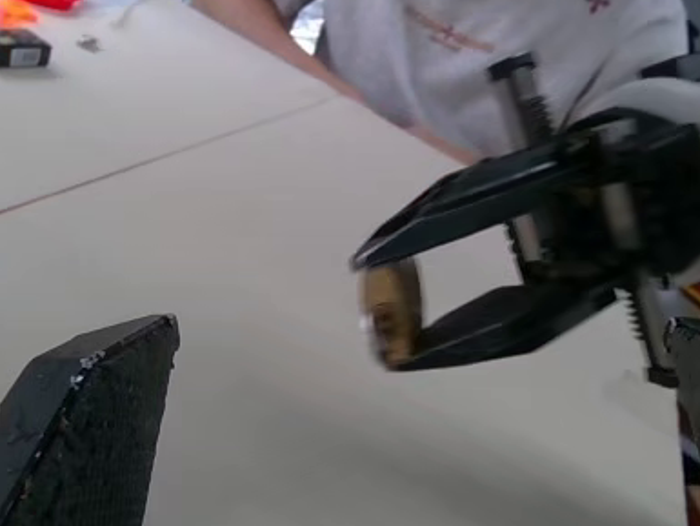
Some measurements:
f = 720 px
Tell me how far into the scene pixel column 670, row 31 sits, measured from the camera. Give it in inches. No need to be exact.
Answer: 30in from the camera.
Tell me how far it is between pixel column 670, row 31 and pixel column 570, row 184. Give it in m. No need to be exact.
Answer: Approximately 0.67m.
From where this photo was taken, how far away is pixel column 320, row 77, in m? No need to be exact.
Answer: 0.77m.
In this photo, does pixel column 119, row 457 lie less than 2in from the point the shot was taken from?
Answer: No
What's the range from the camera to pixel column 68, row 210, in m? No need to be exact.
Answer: That's 0.37m.
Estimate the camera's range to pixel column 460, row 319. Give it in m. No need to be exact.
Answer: I'd say 0.21m.
